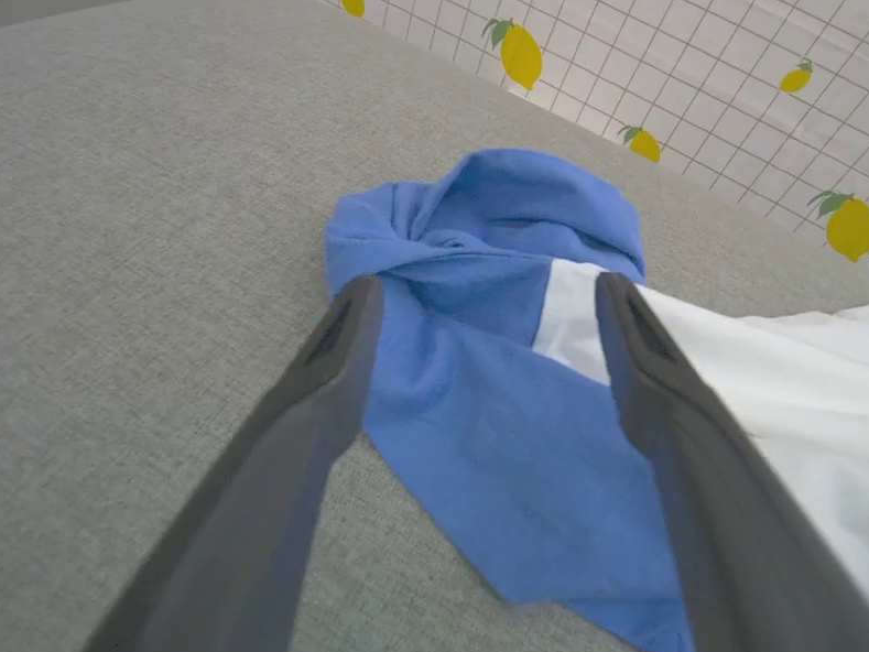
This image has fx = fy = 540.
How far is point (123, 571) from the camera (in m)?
0.137
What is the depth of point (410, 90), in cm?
36.4
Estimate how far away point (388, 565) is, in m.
0.153
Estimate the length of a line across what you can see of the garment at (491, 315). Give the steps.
Real size: about 16.4 cm
Edges: (471, 156), (528, 602)
Apparent size = sqrt((528 - 471)^2 + (602 - 156)^2) = 450 px
